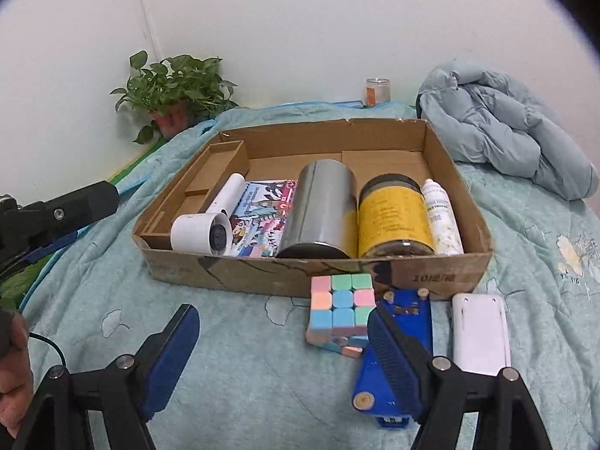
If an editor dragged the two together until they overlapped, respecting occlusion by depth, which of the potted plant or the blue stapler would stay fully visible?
the blue stapler

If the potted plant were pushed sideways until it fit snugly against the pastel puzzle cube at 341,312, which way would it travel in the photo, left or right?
right

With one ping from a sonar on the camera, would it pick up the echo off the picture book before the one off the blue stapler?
no

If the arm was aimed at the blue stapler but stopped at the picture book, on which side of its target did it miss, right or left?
left

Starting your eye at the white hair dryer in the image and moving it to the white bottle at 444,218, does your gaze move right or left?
right

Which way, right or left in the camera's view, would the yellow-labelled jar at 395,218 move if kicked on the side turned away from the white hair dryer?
left

